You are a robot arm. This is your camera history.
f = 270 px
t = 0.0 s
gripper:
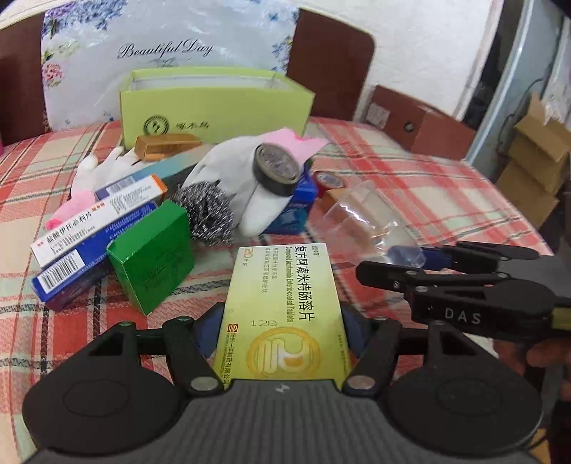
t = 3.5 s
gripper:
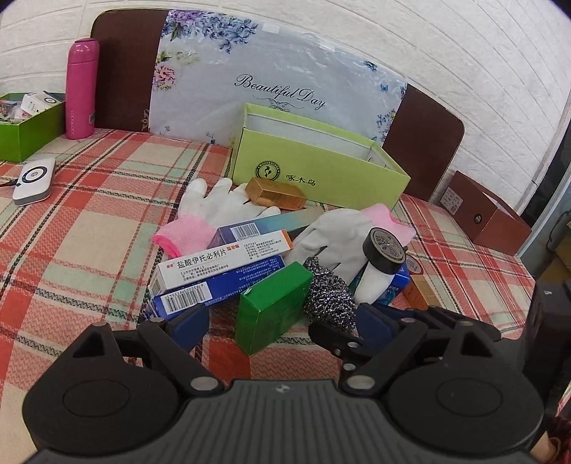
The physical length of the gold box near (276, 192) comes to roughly 88 mm.
